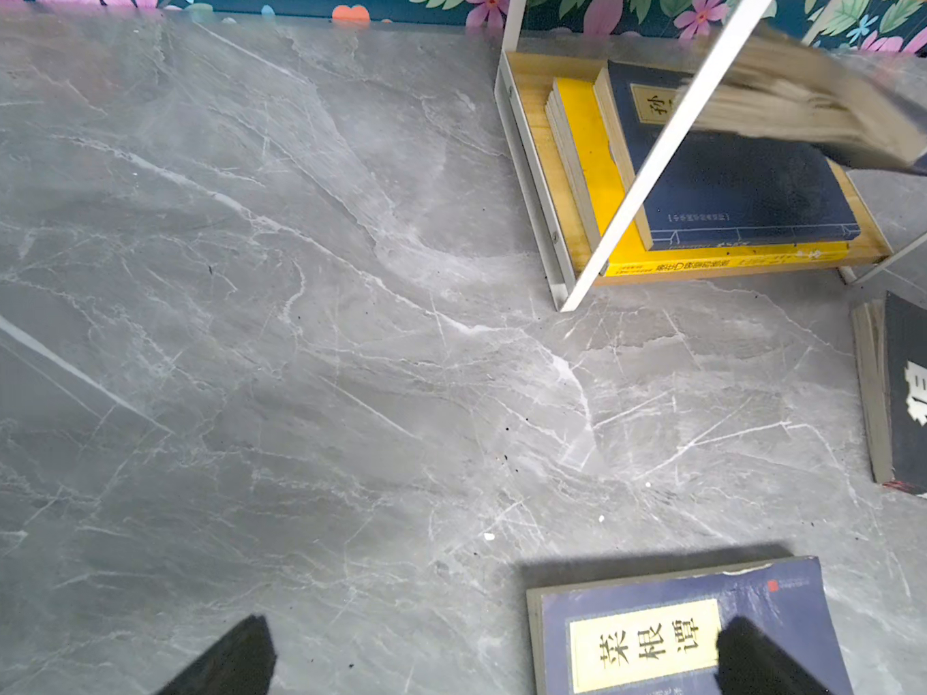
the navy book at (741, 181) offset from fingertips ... right 16.8 centimeters, up 6.1 centimeters, forward 28.4 centimeters
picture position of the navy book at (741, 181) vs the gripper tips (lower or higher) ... higher
